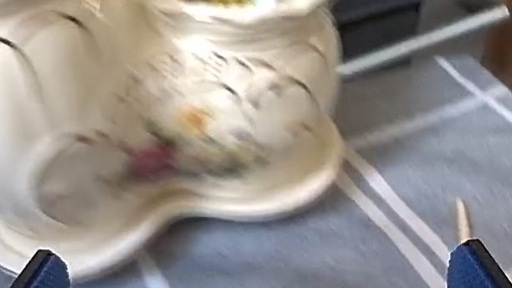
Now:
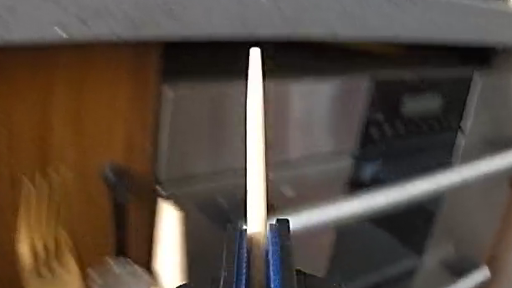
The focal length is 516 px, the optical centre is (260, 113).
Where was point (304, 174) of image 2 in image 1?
out of view
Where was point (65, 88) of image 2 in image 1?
out of view
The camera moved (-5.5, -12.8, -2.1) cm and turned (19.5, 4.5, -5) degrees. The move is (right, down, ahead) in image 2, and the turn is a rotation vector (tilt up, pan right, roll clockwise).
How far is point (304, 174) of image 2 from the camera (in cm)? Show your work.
Match in image 1: out of view, so can't triangulate
Depth: about 45.6 cm
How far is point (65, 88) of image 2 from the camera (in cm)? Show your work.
Match in image 1: out of view, so can't triangulate
Depth: about 30.2 cm
